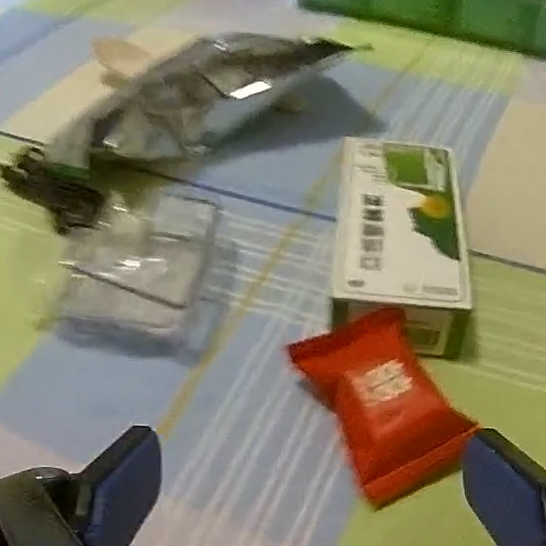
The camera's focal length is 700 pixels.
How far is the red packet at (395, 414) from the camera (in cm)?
25.9
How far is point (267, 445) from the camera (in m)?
0.25
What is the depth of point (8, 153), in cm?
38.9
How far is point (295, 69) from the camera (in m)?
0.38
